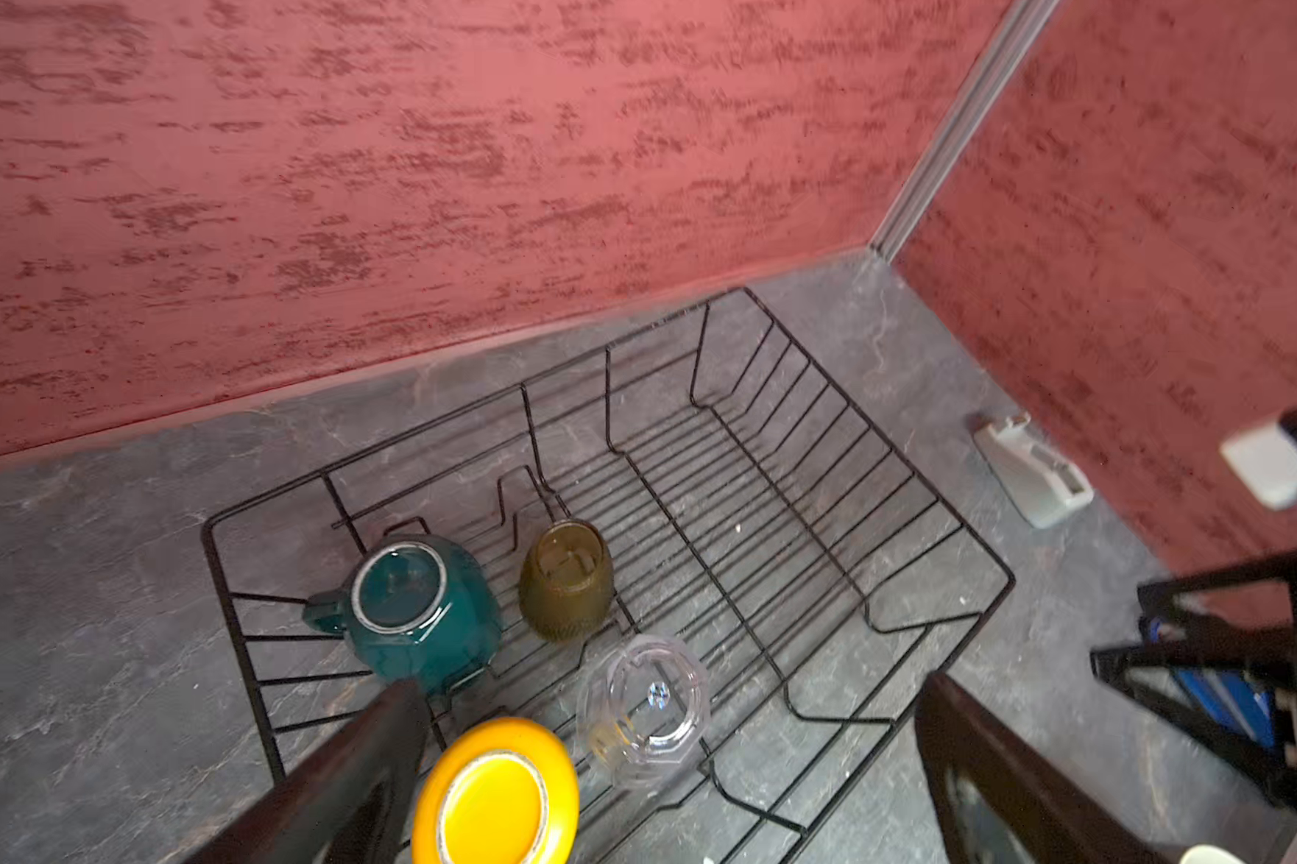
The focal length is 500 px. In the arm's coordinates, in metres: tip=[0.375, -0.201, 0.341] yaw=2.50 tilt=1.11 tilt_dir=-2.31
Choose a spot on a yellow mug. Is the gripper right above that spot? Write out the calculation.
Yellow mug: pixel (496, 799)
Spot straight below the gripper: (581, 780)
Gap right in the image ≈ -0.047 m
Gap up in the image ≈ -0.013 m
Image right, in the arm's axes = (cos(yaw), sin(yaw)) = (cos(2.50), sin(2.50)) = (-0.801, 0.598)
Image up, in the arm's axes = (-sin(yaw), cos(yaw)) = (-0.598, -0.801)
Move = gap right × image right + gap up × image up = -0.047 × (-0.801, 0.598) + (-0.013) × (-0.598, -0.801) = (0.045, -0.018) m
Target = tip + move = (0.375, -0.201) + (0.045, -0.018) = (0.420, -0.219) m
Length of the move = √(0.045² + (-0.018)²) = 0.048 m
Lined up (within 0.02 m)? 0.048 ≥ 0.02, so no
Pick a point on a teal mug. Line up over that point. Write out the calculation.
Teal mug: pixel (419, 607)
Spot straight below the gripper: (581, 780)
Gap right in the image ≈ -0.100 m
Gap up in the image ≈ 0.066 m
Image right, in the arm's axes = (cos(yaw), sin(yaw)) = (cos(2.50), sin(2.50)) = (-0.801, 0.598)
Image up, in the arm's axes = (-sin(yaw), cos(yaw)) = (-0.598, -0.801)
Move = gap right × image right + gap up × image up = -0.100 × (-0.801, 0.598) + 0.066 × (-0.598, -0.801) = (0.041, -0.113) m
Target = tip + move = (0.375, -0.201) + (0.041, -0.113) = (0.416, -0.314) m
Length of the move = √(0.041² + (-0.113)²) = 0.120 m
Lined up before moving (within 0.02 m)? 0.120 ≥ 0.02, so no
